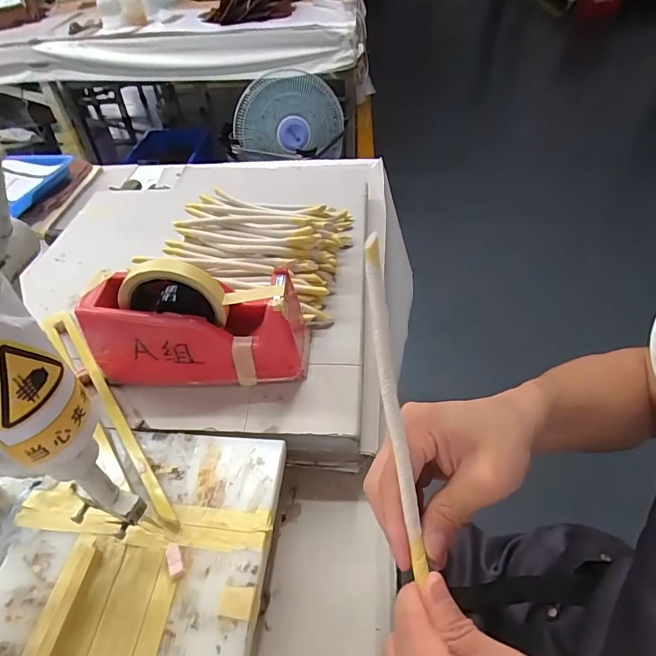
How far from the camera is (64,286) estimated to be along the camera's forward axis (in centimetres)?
56.3

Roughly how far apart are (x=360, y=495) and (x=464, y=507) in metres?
0.17

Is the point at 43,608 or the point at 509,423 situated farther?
the point at 43,608

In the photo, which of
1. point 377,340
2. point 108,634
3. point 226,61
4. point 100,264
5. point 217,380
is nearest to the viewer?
point 377,340

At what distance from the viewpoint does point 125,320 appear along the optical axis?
395 mm

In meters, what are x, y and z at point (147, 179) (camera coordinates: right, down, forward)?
(-0.346, -0.284, 0.864)

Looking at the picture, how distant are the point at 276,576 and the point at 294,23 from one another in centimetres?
183.2

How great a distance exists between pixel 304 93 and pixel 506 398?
1.57m

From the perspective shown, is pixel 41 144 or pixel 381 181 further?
pixel 41 144

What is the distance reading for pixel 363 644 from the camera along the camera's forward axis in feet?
1.13

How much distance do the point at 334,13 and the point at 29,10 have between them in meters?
1.29

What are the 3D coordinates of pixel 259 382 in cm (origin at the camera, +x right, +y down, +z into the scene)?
(-6.7, 5.4, 44.2)

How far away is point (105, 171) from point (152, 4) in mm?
1530

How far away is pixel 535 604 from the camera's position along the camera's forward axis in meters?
0.44

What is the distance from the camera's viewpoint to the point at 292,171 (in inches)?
30.75

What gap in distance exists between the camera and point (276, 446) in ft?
1.30

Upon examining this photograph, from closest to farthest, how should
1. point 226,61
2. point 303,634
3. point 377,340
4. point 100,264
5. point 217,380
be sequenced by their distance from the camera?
point 377,340
point 303,634
point 217,380
point 100,264
point 226,61

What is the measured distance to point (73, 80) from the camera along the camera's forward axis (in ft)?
5.55

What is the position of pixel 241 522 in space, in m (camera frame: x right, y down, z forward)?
(-0.067, 0.152, 0.350)

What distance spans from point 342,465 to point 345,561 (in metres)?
0.08

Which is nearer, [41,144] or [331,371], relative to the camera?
[331,371]

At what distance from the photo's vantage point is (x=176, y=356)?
41.2 cm

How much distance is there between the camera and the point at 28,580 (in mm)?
328
